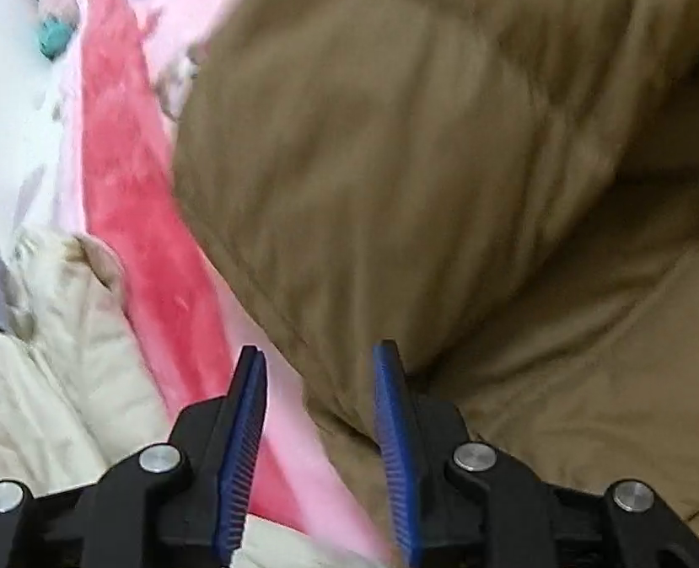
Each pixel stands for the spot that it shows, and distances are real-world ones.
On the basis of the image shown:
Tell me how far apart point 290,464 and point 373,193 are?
150 millimetres

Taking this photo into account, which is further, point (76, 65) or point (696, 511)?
point (76, 65)

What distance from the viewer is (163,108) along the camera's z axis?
488 mm

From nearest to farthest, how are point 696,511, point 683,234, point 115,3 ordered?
1. point 696,511
2. point 683,234
3. point 115,3

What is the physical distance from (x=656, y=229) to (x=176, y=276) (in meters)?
0.30

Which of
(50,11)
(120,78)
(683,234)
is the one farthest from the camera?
(50,11)

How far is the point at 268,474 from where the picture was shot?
9.75 inches

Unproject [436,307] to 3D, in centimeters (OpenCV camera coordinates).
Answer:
(2.7, 0.7, 16.1)

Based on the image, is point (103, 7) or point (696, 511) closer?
point (696, 511)

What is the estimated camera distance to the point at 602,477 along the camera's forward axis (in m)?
0.13

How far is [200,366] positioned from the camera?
0.985 ft

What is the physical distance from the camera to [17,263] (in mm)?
406

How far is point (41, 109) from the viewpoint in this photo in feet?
3.18

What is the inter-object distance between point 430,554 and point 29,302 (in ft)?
1.22

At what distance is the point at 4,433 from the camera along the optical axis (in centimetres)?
22.5

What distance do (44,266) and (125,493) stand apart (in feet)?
1.06

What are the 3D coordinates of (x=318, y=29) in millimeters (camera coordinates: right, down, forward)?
(-10, -87, 164)

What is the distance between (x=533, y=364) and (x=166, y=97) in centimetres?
47.4

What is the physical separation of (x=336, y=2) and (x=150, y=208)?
0.997ft

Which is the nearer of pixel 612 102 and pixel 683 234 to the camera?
pixel 612 102

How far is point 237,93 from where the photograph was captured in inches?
7.05

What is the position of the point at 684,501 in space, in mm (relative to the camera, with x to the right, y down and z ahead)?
(93, 62, 114)

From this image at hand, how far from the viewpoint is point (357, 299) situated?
6.71 inches
